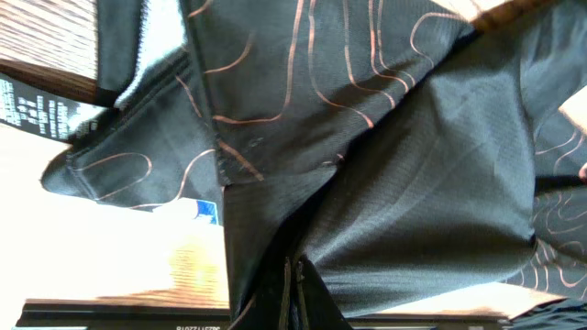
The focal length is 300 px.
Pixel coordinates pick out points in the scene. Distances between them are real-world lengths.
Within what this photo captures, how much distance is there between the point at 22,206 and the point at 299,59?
0.605 feet

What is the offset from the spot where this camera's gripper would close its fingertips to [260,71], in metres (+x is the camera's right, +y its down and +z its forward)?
(-0.014, -0.077, 0.041)

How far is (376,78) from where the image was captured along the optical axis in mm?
145

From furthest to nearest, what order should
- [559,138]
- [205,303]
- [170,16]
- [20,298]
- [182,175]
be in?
[205,303] → [20,298] → [559,138] → [182,175] → [170,16]

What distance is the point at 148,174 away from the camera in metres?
0.164

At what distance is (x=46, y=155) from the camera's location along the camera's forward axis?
15.2cm

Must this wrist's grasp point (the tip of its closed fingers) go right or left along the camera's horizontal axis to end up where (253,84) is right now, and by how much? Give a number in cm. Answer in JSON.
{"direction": "left", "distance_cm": 1.8}

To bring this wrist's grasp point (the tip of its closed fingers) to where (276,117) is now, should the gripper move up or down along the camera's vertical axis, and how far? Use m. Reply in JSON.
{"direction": "up", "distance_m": 0.058}

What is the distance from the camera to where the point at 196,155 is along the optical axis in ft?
0.539

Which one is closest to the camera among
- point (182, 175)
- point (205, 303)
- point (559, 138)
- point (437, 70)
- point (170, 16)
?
point (170, 16)

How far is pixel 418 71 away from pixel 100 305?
0.336 meters

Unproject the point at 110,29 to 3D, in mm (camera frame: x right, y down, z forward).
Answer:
(-72, -53, 115)

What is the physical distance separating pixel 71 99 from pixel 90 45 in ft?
0.098

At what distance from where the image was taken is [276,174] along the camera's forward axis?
16.0 cm

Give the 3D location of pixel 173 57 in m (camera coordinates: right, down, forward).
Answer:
(-0.051, -0.046, 0.126)

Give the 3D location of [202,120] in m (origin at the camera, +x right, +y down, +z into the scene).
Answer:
(-0.046, -0.023, 0.149)

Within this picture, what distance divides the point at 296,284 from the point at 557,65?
0.174 metres

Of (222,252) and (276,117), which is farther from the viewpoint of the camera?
(222,252)

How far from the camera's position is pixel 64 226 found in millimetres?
195

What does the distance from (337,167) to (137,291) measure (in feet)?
0.755

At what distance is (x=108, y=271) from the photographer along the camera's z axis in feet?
0.797

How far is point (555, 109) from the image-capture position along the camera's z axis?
0.171m

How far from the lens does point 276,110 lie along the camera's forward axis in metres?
0.150

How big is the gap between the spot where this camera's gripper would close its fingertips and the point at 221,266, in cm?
19.0

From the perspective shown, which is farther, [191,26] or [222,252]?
[222,252]

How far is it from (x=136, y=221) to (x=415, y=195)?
7.27 inches

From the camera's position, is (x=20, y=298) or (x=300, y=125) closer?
(x=300, y=125)
